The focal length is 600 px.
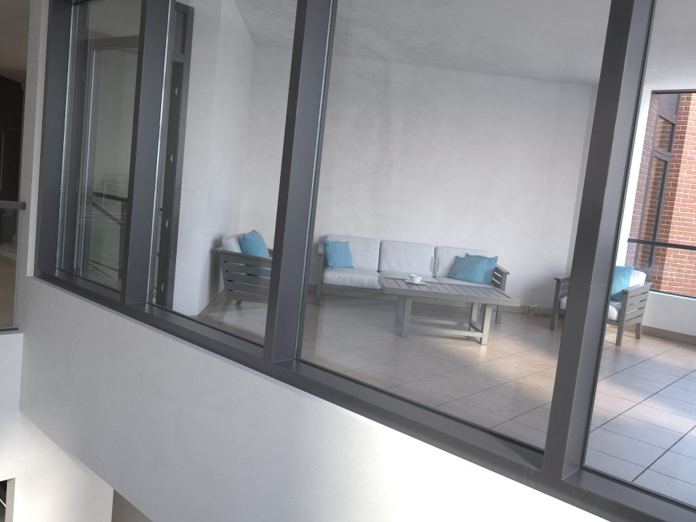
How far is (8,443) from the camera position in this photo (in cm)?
421

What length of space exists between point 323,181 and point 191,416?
1.27m

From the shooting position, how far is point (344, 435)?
216 centimetres

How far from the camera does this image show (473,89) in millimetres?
1995

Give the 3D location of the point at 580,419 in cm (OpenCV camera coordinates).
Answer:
(66, 45, 171)

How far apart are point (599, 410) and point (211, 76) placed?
230 cm

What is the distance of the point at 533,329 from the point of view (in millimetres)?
1854

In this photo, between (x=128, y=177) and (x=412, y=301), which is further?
(x=128, y=177)

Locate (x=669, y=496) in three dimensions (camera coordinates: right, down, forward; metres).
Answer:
(0.85, 0.63, 1.60)

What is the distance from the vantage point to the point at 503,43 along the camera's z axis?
1921mm

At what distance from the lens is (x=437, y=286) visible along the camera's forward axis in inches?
82.4

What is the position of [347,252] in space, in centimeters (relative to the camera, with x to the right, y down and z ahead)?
(0, -3, 237)

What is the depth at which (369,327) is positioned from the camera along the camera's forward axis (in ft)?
7.54

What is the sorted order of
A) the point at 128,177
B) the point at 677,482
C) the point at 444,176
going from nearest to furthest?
the point at 677,482, the point at 444,176, the point at 128,177

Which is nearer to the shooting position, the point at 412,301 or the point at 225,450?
the point at 412,301

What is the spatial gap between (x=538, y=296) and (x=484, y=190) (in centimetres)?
39

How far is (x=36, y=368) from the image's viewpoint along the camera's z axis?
402 cm

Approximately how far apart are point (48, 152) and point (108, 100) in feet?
2.31

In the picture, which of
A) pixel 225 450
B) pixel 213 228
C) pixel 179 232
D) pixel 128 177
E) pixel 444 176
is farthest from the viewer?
pixel 128 177

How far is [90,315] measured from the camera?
11.4 feet

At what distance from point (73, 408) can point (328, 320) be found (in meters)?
2.09

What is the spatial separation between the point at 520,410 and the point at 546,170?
74cm

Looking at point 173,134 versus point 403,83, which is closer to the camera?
point 403,83
